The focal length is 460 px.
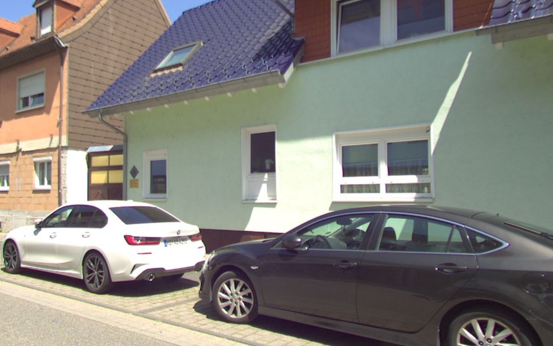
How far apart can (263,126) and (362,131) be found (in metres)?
2.46

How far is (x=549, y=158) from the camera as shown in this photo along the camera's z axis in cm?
803

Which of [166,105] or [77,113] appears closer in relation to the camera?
[166,105]

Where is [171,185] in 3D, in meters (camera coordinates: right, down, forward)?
(-2.96, 0.33, 12.49)

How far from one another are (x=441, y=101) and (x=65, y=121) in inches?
486

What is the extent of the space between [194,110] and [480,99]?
6.80 m

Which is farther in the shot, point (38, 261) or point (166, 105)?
point (166, 105)

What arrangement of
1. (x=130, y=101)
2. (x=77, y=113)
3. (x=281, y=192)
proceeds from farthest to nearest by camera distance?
1. (x=77, y=113)
2. (x=130, y=101)
3. (x=281, y=192)

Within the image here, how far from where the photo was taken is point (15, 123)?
17.3 metres

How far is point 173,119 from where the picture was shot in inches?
495

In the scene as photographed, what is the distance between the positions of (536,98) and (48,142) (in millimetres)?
14861

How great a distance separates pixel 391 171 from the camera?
9.76 metres

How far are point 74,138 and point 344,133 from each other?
33.9 feet

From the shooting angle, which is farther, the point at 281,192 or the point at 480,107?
the point at 281,192

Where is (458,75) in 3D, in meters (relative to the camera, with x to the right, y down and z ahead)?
(3.25, -1.71, 8.81)

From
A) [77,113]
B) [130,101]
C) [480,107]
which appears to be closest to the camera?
[480,107]

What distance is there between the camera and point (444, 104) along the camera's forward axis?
8904mm

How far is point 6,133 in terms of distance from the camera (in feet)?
57.8

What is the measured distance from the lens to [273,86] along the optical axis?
396 inches

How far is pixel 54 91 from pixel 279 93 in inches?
381

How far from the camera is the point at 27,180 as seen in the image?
1665 centimetres

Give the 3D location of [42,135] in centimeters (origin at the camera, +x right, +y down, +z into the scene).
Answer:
(-877, -138, 1616)

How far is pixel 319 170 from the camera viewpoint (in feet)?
33.3
